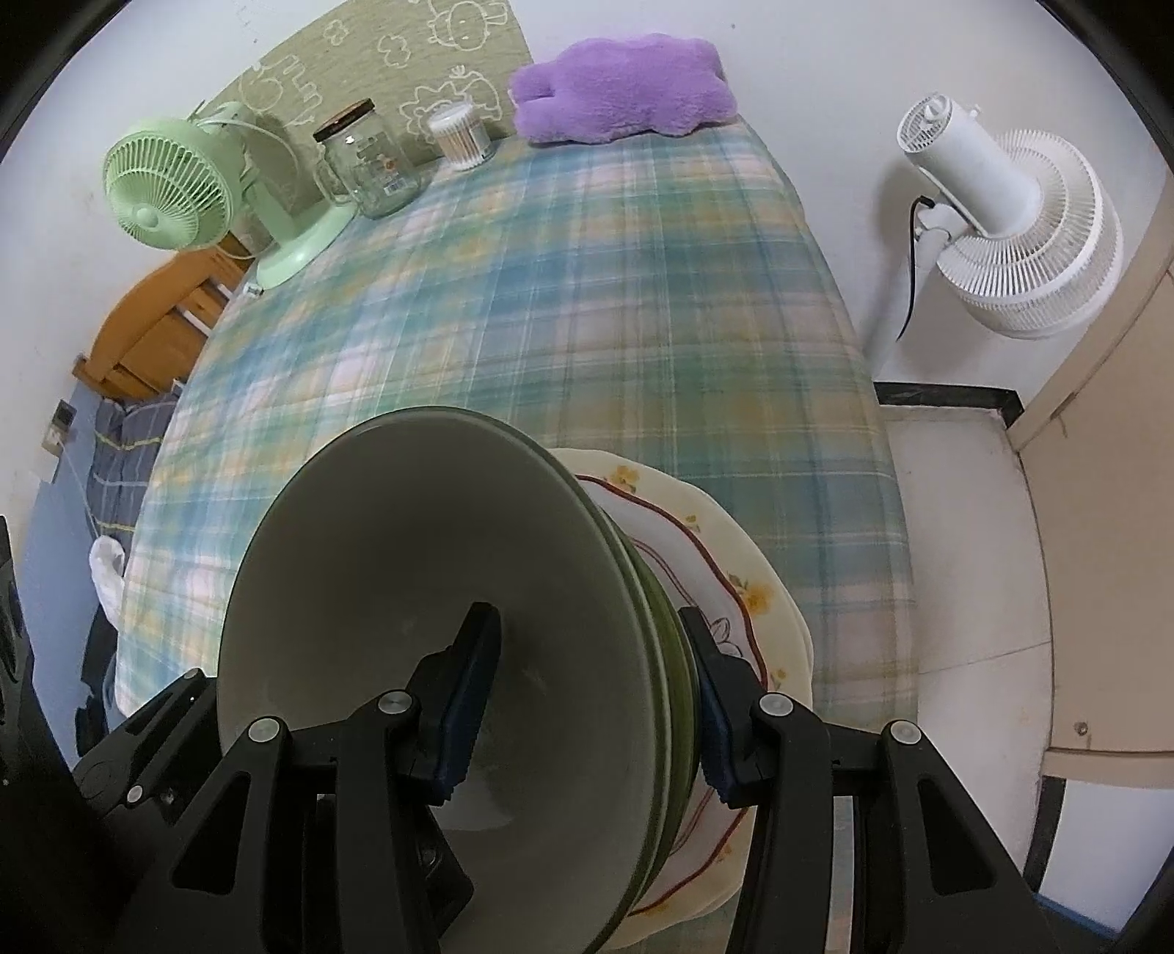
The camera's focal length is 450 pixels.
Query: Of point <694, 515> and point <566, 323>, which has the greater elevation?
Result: point <694, 515>
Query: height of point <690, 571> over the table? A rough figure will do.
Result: 5 cm
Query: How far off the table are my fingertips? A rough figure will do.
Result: 7 cm
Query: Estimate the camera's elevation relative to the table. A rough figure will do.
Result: 20 cm
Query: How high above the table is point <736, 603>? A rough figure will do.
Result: 5 cm
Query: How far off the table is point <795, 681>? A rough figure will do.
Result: 4 cm
